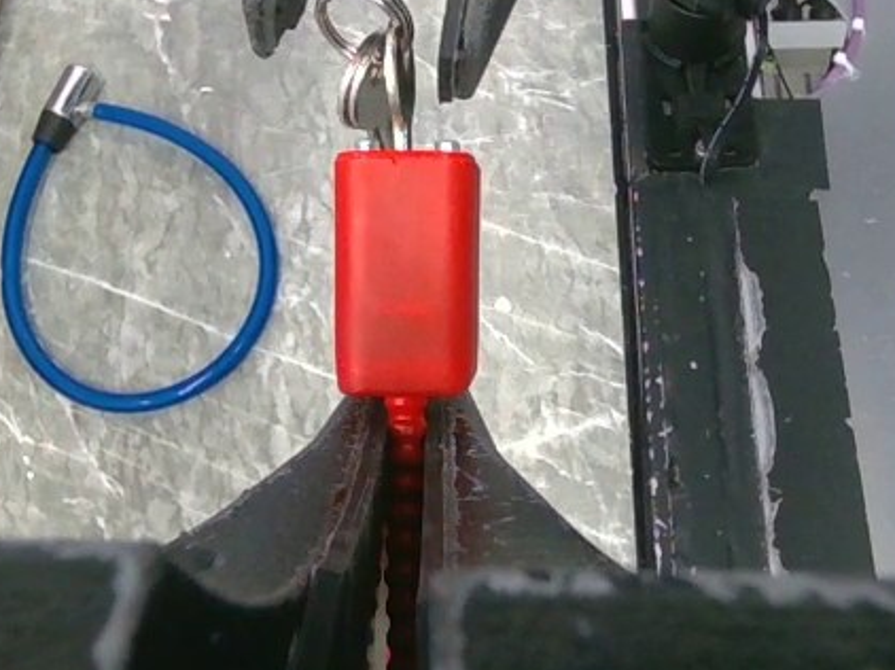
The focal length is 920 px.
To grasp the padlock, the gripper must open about 1.8 centimeters.
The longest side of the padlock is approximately 3.0 centimeters.
